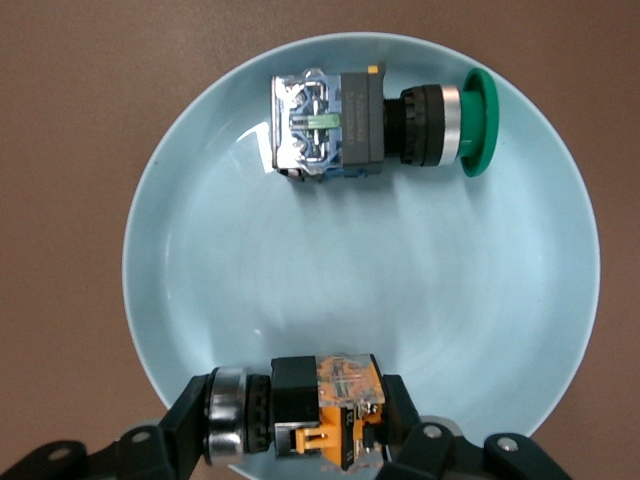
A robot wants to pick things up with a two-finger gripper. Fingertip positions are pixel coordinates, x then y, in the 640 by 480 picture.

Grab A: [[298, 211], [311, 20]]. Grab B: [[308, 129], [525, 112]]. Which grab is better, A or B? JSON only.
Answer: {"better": "A", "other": "too_narrow"}

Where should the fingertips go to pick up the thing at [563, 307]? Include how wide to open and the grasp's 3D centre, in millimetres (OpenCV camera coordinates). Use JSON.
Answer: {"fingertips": [[343, 208], [361, 22]], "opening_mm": 75, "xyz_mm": [12, -52, 156]}

